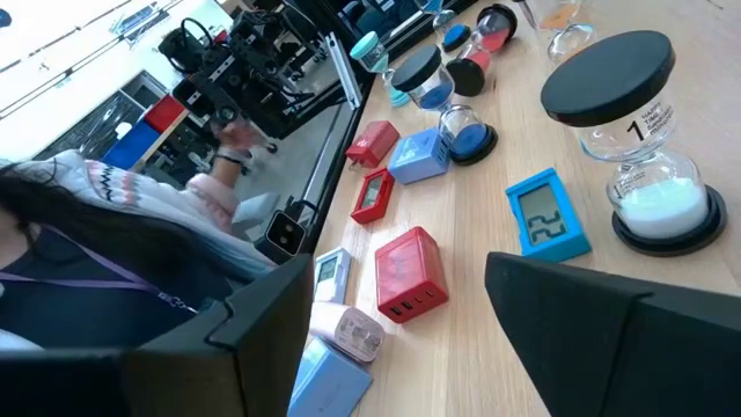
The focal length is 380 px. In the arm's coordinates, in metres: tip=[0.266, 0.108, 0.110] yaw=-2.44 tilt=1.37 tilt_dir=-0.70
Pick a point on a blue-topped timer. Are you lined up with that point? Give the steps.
Blue-topped timer: at (554, 242)
Going straight down, the gripper lands: below the picture
Offset right in the picture ≈ 0.033 m
Offset up in the picture ≈ 0.084 m
Picture right, in the arm's axes = (cos(yaw), sin(yaw)) = (cos(-2.44), sin(-2.44)) = (-0.764, -0.645)
Picture up, in the arm's axes = (-sin(yaw), cos(yaw)) = (0.645, -0.764)
Move = offset right × picture right + offset up × picture up = 0.033 × (-0.764, -0.645) + 0.084 × (0.645, -0.764) = (0.029, -0.085) m
Goal = tip + move = (0.266, 0.108) + (0.029, -0.085) = (0.295, 0.023) m
Length of the move = √(0.029² + (-0.085)²) = 0.090 m
Lined up (within 0.02 m)? 0.090 ≥ 0.02, so no
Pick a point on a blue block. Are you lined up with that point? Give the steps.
Blue block: at (420, 158)
Going straight down, the gripper lands: below the picture
Offset right in the picture ≈ -0.029 m
Offset up in the picture ≈ 0.235 m
Picture right, in the arm's axes = (cos(yaw), sin(yaw)) = (cos(-2.44), sin(-2.44)) = (-0.764, -0.645)
Picture up, in the arm's axes = (-sin(yaw), cos(yaw)) = (0.645, -0.764)
Move = offset right × picture right + offset up × picture up = -0.029 × (-0.764, -0.645) + 0.235 × (0.645, -0.764) = (0.174, -0.161) m
Goal = tip + move = (0.266, 0.108) + (0.174, -0.161) = (0.440, -0.053) m
Length of the move = √(0.174² + (-0.161)²) = 0.237 m
Lined up (within 0.02 m)? 0.237 ≥ 0.02, so no
